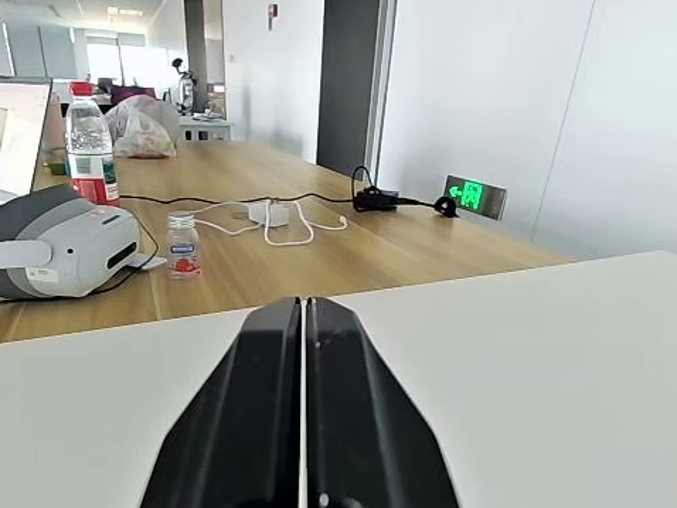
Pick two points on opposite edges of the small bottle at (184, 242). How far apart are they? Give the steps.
Physical size ≈ 7.8 cm
Edge pixels: (184, 212), (184, 278)
Size in pixels = 278 - 212 = 66 px
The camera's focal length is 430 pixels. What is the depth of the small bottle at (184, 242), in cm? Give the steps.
Depth = focal length × physical size / size in pixels = 430 × 7.8 / 66 = 50.8 cm
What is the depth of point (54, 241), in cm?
40.9
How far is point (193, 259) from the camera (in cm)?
51.8
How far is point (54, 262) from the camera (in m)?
0.408
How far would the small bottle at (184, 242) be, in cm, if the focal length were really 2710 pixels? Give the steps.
Depth = focal length × physical size / size in pixels = 2710 × 7.8 / 66 = 320.3 cm
